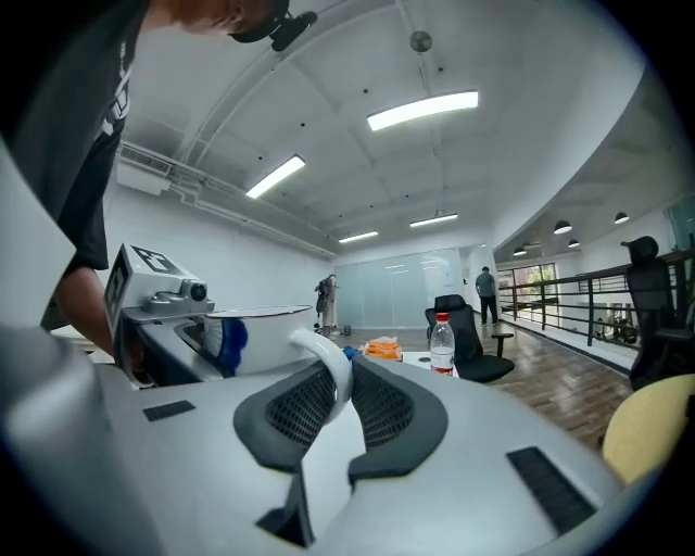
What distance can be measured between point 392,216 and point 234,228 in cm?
471.8

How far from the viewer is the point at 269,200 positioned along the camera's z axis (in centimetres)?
404.6

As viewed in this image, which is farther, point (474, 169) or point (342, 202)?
point (342, 202)

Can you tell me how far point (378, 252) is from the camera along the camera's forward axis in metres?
5.832

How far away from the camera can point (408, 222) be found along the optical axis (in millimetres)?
5459

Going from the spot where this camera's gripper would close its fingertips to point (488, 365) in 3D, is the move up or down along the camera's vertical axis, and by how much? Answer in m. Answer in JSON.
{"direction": "down", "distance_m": 0.663}

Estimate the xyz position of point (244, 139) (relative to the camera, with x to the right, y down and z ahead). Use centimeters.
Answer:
(-173.4, -235.0, 209.5)

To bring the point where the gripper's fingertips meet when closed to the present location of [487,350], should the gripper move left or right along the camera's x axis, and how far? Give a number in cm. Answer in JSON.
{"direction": "right", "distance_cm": 244.7}

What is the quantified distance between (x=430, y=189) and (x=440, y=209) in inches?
38.79

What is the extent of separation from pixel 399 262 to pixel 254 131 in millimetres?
5136

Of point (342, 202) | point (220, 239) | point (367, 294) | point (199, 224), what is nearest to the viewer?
point (199, 224)

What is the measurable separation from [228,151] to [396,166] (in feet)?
11.305

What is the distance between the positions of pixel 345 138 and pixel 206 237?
338.6cm

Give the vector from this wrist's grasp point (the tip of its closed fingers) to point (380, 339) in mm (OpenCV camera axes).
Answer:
(169, 240, 605)

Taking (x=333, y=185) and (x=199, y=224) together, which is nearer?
(x=199, y=224)

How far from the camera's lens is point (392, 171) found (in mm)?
3334

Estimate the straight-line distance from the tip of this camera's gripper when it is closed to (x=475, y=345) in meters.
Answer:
1.813

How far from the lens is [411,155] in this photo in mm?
2839

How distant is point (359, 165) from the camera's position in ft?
10.377

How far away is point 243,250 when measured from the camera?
3.585 m

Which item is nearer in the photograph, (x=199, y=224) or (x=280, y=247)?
(x=199, y=224)

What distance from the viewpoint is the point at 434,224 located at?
197.26 inches

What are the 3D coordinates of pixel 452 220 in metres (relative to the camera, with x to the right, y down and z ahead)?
(3.540, -1.789, 4.726)

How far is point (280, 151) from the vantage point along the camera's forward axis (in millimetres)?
2552

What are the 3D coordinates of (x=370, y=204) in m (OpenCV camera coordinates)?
(0.780, -2.133, 4.718)

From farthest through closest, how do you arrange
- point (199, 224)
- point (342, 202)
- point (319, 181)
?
point (342, 202) → point (319, 181) → point (199, 224)

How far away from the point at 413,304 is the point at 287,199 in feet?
15.902
